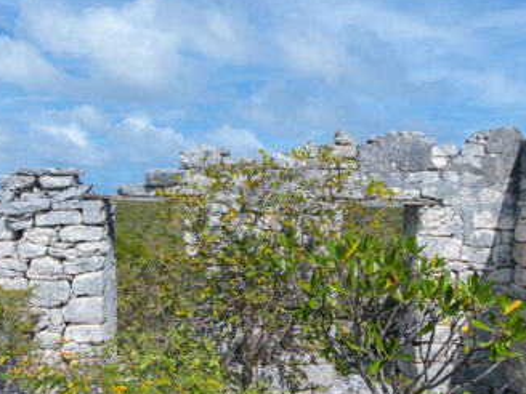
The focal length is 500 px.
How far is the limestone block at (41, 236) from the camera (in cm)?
537.5
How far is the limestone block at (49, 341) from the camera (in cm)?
539.8
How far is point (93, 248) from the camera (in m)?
5.406
